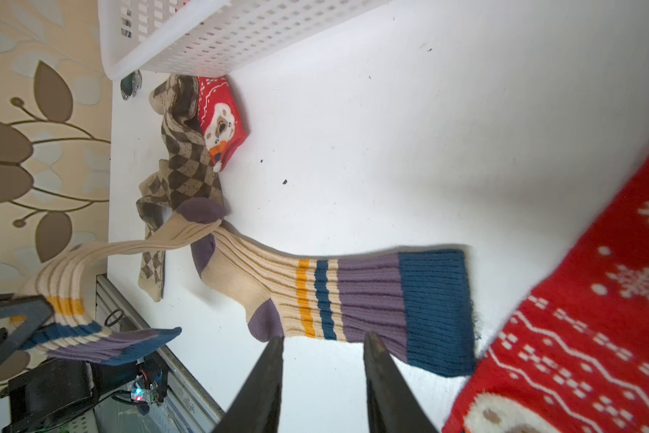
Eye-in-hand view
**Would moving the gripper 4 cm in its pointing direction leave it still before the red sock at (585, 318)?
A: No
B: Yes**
A

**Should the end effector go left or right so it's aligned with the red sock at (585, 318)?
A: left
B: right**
B

